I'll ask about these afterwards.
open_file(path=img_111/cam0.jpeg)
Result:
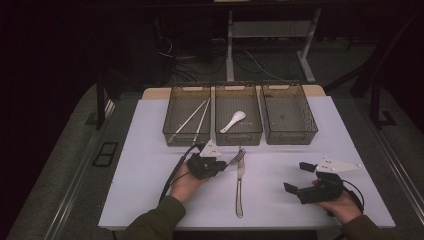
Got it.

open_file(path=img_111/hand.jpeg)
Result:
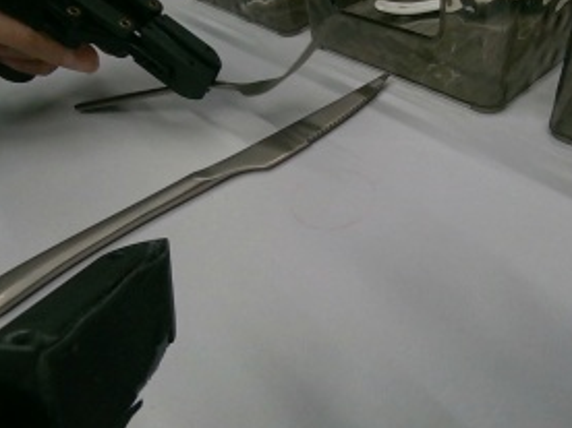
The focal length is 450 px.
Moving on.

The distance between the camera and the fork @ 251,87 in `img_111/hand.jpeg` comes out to 29 centimeters.
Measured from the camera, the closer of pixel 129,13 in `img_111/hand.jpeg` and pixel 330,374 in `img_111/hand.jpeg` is pixel 330,374 in `img_111/hand.jpeg`.
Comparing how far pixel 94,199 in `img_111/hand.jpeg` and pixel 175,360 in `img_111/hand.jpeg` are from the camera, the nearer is pixel 175,360 in `img_111/hand.jpeg`.
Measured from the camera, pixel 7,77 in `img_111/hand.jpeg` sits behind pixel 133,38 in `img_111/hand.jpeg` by 5 centimeters.
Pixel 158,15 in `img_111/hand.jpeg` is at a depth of 25 centimeters.
